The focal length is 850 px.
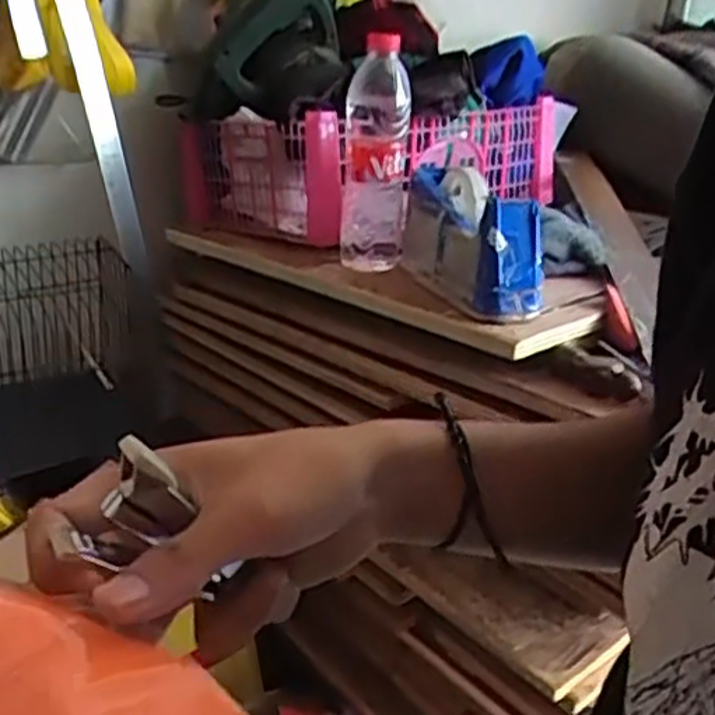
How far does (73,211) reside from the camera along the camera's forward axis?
97.6cm

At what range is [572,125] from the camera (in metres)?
1.11

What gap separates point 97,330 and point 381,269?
29.5 centimetres

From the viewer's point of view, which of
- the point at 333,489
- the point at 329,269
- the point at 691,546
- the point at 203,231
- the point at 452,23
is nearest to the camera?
the point at 691,546

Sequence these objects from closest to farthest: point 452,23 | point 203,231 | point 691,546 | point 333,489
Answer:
1. point 691,546
2. point 333,489
3. point 203,231
4. point 452,23

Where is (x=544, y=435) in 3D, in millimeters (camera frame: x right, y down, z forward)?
(85, 35, 386)

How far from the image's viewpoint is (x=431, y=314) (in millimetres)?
739

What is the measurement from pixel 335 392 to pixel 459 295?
206 mm

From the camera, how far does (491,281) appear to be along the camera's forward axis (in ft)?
2.33

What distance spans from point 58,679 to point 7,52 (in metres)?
0.72

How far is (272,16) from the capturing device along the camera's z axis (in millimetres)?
877

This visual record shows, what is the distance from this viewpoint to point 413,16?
42.21 inches

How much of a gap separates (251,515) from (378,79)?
0.61 m

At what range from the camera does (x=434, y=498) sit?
35.2cm

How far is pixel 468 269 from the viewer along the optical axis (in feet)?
2.41

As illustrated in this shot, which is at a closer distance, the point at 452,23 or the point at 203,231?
the point at 203,231

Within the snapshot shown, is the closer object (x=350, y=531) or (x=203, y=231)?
(x=350, y=531)

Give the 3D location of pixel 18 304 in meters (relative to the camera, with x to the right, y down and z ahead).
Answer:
(-0.315, -0.049, 0.787)

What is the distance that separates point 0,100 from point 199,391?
1.303 feet

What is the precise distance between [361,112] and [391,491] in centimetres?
55.2

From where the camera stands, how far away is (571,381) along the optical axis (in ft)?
2.35

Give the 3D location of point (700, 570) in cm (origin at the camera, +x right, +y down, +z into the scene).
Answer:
(11.4, 7.1, 28.5)

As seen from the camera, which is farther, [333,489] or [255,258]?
[255,258]
